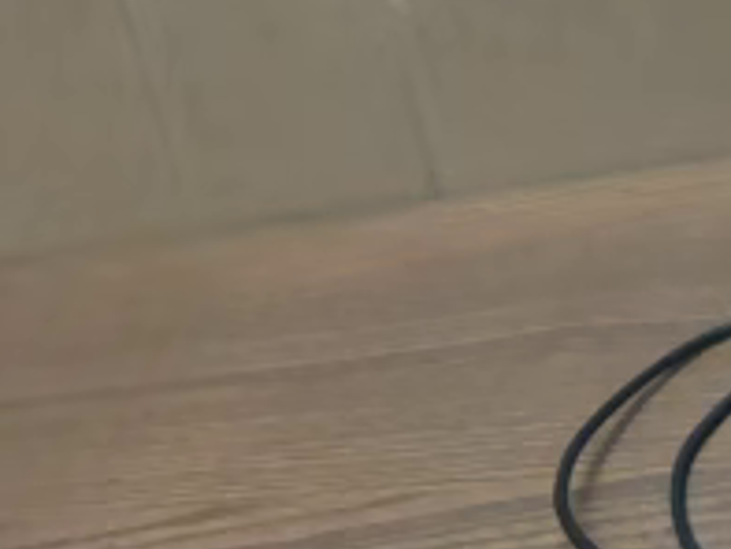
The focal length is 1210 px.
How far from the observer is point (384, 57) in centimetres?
63.0

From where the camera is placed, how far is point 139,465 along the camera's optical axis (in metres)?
0.50

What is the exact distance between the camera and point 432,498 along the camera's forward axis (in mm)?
423

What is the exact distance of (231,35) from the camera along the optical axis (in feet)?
2.12

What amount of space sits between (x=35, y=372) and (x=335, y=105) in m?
0.21

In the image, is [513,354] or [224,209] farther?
[224,209]

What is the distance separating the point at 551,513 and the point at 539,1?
0.961 feet

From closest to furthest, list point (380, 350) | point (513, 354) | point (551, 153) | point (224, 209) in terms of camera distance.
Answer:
point (513, 354) < point (380, 350) < point (551, 153) < point (224, 209)

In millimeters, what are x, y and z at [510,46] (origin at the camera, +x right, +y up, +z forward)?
(75, 117, 611)

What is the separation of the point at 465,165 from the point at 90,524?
28.4 centimetres

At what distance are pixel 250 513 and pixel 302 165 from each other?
0.27m

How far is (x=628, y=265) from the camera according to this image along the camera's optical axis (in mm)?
535

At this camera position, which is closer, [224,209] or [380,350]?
[380,350]

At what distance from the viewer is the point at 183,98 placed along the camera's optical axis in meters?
0.67

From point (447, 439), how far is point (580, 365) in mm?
63

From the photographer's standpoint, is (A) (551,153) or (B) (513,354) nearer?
(B) (513,354)

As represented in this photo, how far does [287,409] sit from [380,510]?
0.295ft

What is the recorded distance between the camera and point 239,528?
439mm

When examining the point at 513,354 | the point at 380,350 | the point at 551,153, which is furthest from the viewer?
the point at 551,153

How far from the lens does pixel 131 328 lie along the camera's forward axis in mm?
616

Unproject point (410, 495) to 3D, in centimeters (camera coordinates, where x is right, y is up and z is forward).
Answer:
(1.7, -7.8, 42.8)

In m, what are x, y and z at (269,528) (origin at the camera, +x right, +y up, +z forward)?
(-0.033, -0.090, 0.436)

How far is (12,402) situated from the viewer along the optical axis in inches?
22.83
